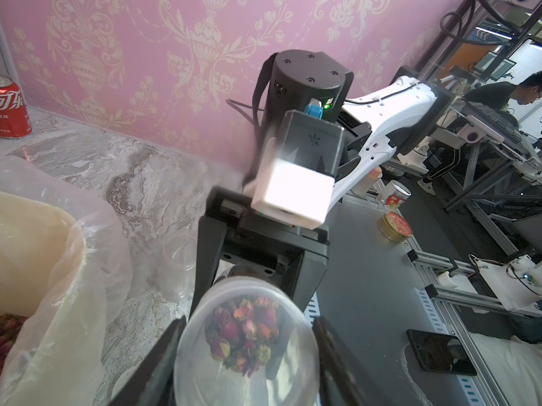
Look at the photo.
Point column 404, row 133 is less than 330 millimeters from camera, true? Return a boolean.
False
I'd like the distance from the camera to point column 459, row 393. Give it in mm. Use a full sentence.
The range from the camera to point column 459, row 393 is 537 millimeters.
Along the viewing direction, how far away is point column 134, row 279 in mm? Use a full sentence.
Point column 134, row 279 appears at a camera distance of 396 millimeters.
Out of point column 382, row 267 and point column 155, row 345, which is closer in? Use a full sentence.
Comparing how far point column 382, row 267 and point column 155, row 345 are from the camera, the nearer is point column 155, row 345.
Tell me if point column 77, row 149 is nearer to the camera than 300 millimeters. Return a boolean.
False
